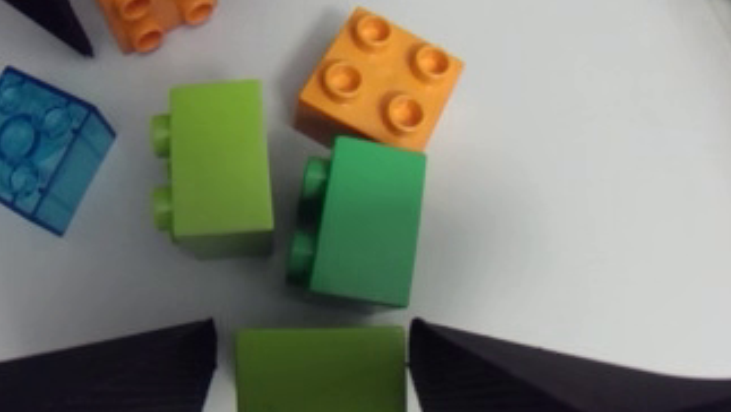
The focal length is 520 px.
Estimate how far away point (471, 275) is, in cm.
12.9
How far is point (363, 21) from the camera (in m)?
0.12
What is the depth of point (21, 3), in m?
0.10
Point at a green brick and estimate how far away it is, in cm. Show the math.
Location: (322, 381)
Endpoints: (238, 389), (406, 386)
Size in pixels = sqrt((406 - 238)**2 + (389 - 386)**2) = 168 px
True size ~ 3.1 cm
Distance from the camera = focal length * true size / size in pixels = 520 * 3.1 / 168 = 9.6 cm
